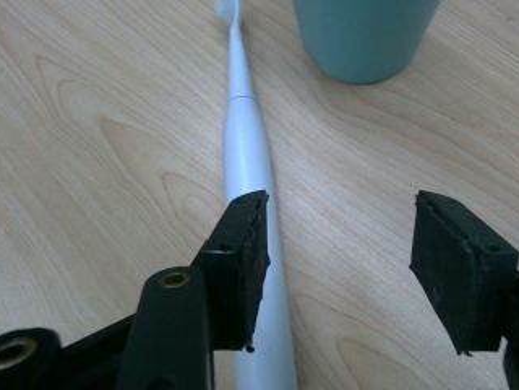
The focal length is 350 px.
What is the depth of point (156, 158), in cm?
19.8
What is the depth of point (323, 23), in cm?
17.3
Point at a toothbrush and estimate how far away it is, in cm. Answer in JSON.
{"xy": [265, 368], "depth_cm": 14.8}
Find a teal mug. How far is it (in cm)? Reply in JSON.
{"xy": [362, 34], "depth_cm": 17.1}
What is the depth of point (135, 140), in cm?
20.3
